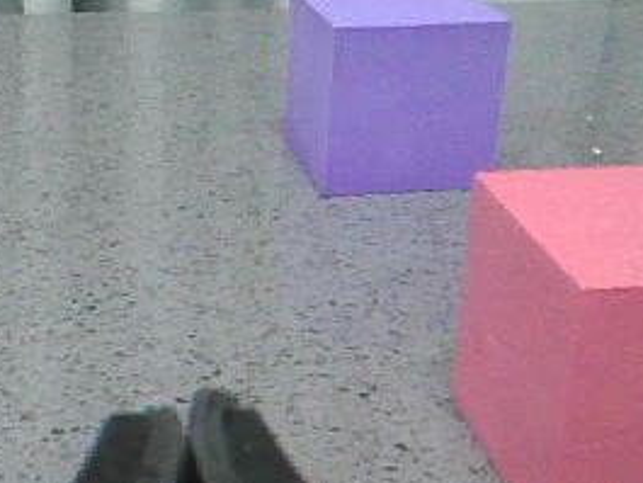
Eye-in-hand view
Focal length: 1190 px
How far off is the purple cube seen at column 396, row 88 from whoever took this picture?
That's 15.7 in.
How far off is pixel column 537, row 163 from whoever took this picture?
That's 17.7 in.
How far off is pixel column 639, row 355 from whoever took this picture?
That's 9.2 in.
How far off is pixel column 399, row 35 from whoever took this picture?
That's 15.4 in.
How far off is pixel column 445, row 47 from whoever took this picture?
That's 15.6 in.
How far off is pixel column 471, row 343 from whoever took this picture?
That's 11.1 in.
